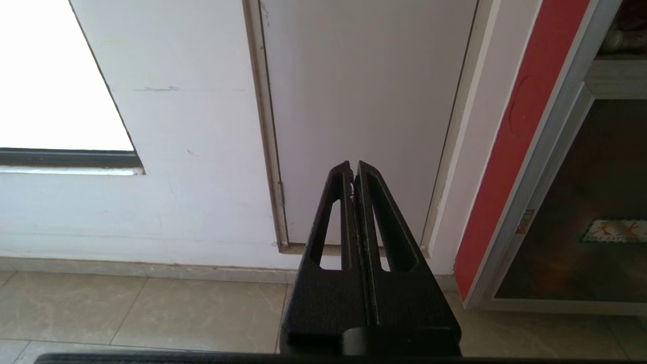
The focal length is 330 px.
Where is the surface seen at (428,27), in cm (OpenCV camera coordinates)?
(25.3, -37.9, 77.9)

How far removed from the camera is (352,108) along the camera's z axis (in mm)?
923

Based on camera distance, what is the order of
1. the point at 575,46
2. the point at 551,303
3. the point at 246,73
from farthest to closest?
1. the point at 551,303
2. the point at 246,73
3. the point at 575,46

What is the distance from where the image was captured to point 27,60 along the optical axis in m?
0.972

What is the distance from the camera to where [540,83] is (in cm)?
69.3

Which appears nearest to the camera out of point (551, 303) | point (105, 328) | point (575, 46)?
point (575, 46)

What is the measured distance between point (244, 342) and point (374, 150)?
817mm

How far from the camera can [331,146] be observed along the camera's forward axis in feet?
3.304

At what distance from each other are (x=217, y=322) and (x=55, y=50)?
102.9cm

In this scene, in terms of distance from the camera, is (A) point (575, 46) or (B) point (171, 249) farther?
(B) point (171, 249)

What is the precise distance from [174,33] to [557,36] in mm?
851

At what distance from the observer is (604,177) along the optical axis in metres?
0.735

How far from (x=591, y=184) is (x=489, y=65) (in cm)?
36.2

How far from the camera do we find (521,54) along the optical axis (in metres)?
0.762

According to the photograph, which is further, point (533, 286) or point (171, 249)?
point (171, 249)

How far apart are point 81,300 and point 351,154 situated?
1.308 metres

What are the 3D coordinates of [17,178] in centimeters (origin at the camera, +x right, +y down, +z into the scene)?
(-110.4, -2.7, 117.8)

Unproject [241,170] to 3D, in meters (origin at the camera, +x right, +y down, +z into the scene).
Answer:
(-0.261, -0.051, 1.052)

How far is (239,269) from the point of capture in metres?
1.364

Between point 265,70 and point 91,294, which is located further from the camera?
point 91,294

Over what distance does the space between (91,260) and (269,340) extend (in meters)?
0.913

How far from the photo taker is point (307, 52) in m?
0.838

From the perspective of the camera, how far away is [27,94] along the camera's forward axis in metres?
1.047
